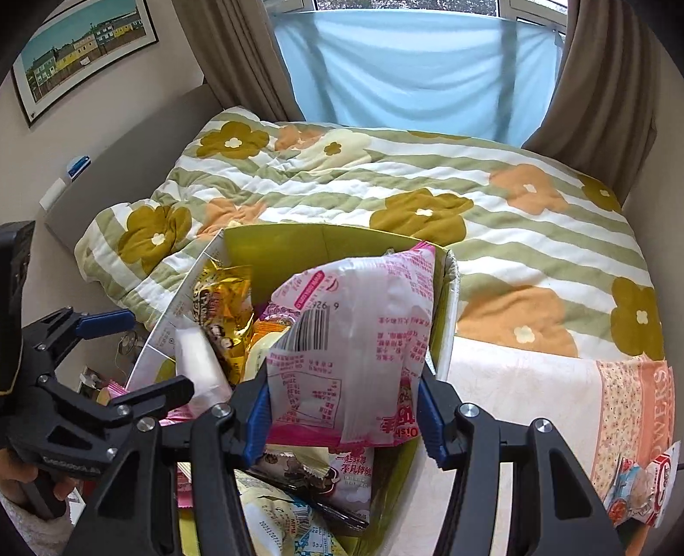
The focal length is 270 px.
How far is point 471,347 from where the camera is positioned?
261 millimetres

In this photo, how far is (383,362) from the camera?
0.301 ft

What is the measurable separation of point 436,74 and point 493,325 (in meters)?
1.06

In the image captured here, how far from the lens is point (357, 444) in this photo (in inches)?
4.01

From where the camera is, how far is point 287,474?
0.16m

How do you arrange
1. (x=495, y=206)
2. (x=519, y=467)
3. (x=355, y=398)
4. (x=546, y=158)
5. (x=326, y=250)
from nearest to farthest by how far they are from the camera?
(x=519, y=467) → (x=355, y=398) → (x=326, y=250) → (x=495, y=206) → (x=546, y=158)

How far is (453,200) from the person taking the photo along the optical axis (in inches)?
25.50

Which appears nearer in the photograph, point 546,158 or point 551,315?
point 551,315

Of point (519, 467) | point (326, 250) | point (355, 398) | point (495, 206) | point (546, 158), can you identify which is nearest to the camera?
point (519, 467)

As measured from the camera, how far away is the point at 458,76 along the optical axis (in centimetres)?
81.5

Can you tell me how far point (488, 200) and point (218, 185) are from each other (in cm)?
82.6

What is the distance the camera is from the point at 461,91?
2.836 ft

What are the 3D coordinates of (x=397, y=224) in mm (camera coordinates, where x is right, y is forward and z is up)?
(133, 622, 129)

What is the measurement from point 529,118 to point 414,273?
1.26 metres

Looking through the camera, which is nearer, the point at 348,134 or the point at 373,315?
the point at 373,315

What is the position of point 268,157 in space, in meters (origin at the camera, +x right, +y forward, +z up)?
(-0.270, 0.883, 0.445)

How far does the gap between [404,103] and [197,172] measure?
927mm

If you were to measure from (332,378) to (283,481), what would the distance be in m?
0.14

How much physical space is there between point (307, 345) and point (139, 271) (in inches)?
30.28

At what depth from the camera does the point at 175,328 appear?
0.22 metres

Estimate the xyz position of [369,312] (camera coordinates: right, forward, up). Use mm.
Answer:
(9, 90, -12)

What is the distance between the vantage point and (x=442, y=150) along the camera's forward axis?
0.78 m

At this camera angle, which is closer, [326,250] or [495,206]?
[326,250]
